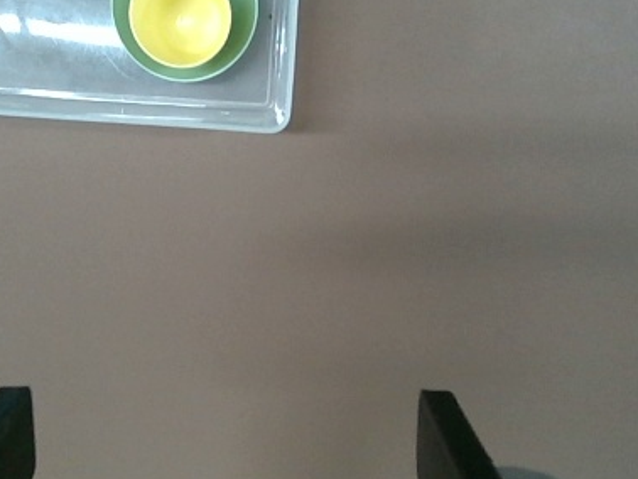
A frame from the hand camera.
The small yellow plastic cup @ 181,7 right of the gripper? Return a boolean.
False
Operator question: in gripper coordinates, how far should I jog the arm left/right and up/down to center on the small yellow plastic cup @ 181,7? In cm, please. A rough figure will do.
6 to the left, 17 up
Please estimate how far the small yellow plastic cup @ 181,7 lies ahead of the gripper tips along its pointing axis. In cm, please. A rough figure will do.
36
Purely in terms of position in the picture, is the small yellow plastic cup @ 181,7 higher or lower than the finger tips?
Higher
